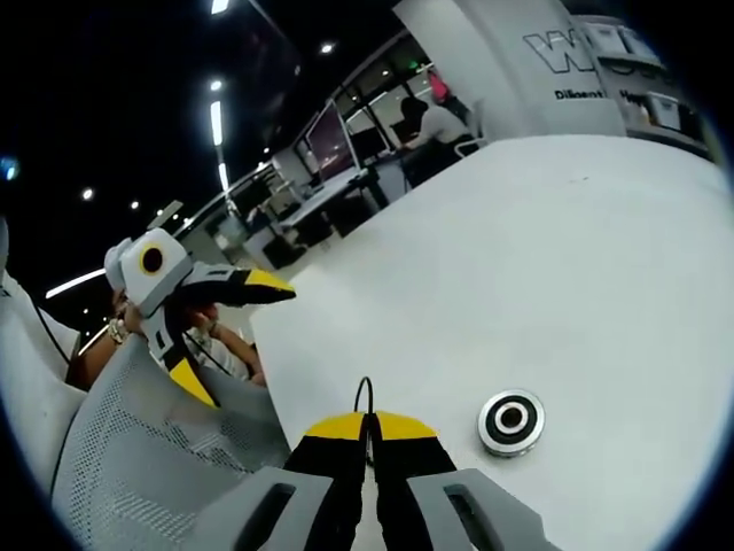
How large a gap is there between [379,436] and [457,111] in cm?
254.7

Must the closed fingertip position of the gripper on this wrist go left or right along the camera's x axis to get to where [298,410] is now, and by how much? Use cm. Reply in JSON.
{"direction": "left", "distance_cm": 7.6}

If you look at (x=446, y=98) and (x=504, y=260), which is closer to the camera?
(x=504, y=260)

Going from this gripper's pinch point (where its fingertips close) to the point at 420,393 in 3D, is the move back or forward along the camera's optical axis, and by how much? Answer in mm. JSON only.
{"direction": "forward", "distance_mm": 49}

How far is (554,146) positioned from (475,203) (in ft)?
1.604

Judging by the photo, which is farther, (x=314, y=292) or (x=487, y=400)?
(x=314, y=292)

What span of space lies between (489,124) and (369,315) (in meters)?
2.200

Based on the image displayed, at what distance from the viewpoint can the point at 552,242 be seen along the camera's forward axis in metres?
0.220

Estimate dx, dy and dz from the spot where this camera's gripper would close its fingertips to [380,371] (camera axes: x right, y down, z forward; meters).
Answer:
(0.005, 0.010, 0.087)

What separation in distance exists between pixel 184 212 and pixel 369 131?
423.0 centimetres

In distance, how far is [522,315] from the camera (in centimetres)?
17.8

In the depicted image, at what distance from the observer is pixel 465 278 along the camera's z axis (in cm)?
25.5

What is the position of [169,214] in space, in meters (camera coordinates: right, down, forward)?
(-3.887, -1.514, 3.309)

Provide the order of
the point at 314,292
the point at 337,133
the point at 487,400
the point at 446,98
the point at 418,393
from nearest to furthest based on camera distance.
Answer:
the point at 487,400 → the point at 418,393 → the point at 314,292 → the point at 337,133 → the point at 446,98

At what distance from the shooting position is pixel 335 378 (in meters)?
0.231

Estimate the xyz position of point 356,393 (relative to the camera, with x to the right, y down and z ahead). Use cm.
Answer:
(-1.3, 9.0, 20.4)

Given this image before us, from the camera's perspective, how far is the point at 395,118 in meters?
3.164

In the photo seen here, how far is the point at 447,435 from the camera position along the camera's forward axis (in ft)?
0.447

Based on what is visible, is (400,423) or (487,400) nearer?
(400,423)

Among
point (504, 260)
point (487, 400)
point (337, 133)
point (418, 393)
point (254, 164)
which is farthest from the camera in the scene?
point (254, 164)

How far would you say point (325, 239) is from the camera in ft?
11.258

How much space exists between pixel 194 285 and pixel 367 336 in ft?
0.625

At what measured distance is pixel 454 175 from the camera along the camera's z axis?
611 mm

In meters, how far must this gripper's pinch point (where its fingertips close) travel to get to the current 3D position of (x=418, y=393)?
0.063

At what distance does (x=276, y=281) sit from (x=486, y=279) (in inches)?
8.11

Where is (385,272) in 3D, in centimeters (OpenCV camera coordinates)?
(2.2, -2.9, 35.0)

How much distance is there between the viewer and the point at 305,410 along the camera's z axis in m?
0.214
